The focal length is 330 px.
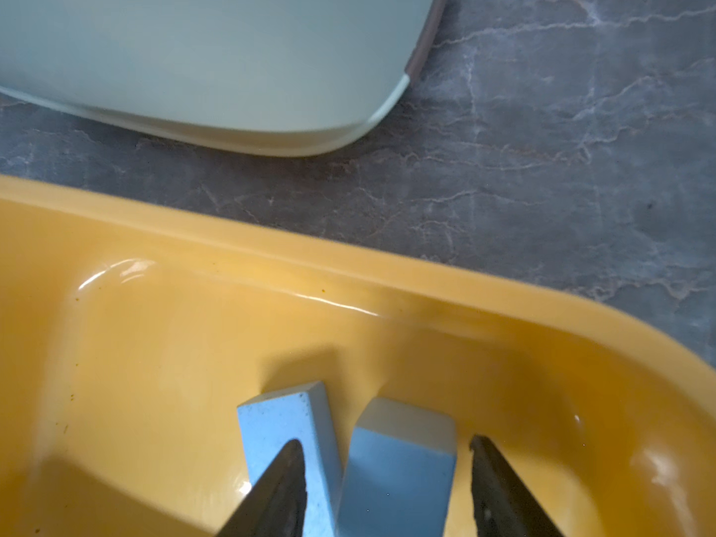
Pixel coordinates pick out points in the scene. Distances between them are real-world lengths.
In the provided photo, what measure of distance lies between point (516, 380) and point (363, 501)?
0.060m

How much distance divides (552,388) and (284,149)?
119mm

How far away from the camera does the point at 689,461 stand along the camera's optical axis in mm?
58

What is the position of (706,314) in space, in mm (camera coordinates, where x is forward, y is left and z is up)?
(98, -113, -14)

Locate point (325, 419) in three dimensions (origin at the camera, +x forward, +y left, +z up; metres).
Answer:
(0.121, 0.011, -0.050)

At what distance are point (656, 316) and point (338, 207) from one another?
11.8 cm

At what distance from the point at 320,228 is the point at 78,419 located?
137 millimetres

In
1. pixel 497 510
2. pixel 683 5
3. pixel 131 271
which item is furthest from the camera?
pixel 131 271

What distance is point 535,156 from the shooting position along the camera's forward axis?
0.115 m

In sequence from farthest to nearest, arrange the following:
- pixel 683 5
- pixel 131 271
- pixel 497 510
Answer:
pixel 131 271 > pixel 683 5 > pixel 497 510

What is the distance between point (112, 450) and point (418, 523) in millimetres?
140

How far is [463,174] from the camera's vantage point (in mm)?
122

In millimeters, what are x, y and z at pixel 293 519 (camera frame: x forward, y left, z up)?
(86, 16, -58)

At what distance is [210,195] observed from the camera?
15.2cm

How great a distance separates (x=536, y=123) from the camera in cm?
11.5

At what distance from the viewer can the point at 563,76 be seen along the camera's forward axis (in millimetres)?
113

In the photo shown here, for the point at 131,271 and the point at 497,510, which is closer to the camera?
the point at 497,510

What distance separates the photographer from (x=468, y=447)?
4.39 inches

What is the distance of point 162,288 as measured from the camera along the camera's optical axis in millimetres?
150

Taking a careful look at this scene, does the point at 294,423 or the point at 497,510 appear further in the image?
the point at 294,423

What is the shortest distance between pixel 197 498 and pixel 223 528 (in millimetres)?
95

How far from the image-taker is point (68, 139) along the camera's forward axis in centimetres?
17.7

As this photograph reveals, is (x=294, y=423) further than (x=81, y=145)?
No
